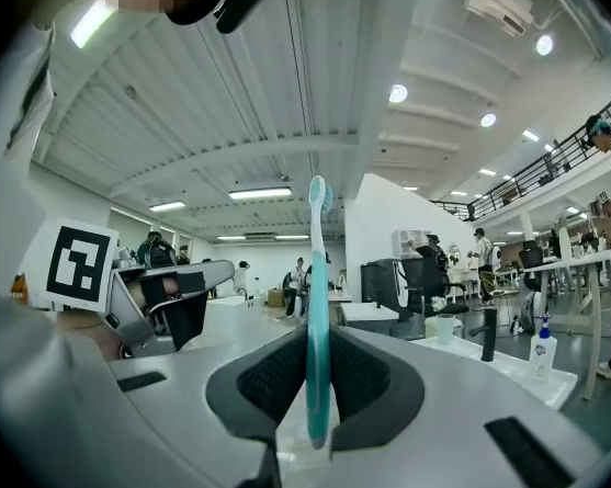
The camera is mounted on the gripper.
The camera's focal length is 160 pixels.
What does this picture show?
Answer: A gripper holds a teal and white toothbrush upright in a large, bright indoor workspace with people in the background.
Find the real distance, not the image one, between the point at column 443, row 328 and pixel column 169, row 281.
Answer: They're about 81 cm apart.
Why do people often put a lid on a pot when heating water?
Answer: A lid keeps the heat in, so the water boils sooner.
what is distance of the point at column 443, row 328 to the camera
Answer: Depth: 48 cm.
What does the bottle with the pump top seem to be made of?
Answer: Plastic
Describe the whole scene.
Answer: A gripper with dark fingers is holding a toothbrush upright in the middle of the view. Behind it is a big white room with a ribbed ceiling, bright lights, desks, chairs and several people. A white pump bottle stands on a table to the right, and a black and white square marker is on the left.
